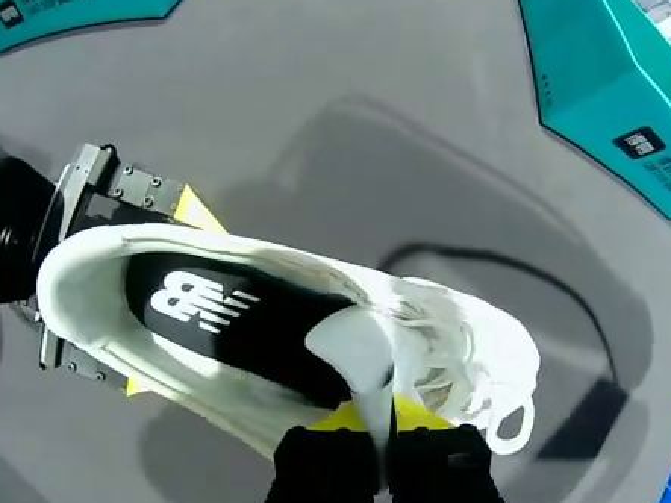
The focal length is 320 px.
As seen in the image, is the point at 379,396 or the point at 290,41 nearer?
the point at 379,396

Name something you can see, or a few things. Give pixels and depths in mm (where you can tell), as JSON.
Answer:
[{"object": "dark insole", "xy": [194, 305], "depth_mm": 165}, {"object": "white tongue", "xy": [350, 349]}]

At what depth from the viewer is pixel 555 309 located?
247mm

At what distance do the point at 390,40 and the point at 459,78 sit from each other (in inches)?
3.06

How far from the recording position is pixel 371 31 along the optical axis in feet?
0.851

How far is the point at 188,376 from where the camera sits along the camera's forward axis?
15.3 cm

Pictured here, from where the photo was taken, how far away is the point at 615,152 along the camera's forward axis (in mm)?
257

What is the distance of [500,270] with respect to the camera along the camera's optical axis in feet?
0.796

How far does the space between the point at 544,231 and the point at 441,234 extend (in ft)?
0.381

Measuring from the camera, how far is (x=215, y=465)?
0.185m

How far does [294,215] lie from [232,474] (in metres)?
0.195

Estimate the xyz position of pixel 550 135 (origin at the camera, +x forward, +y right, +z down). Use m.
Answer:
(0.279, 0.229, -0.135)

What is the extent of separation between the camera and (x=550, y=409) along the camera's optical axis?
23.2 cm

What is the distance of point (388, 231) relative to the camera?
0.232 metres

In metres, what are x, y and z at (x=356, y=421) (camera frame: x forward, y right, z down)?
(0.093, 0.005, 0.054)

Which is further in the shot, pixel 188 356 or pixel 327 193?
pixel 327 193

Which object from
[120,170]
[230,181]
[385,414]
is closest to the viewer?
[385,414]

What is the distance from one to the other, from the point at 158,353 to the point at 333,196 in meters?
0.156
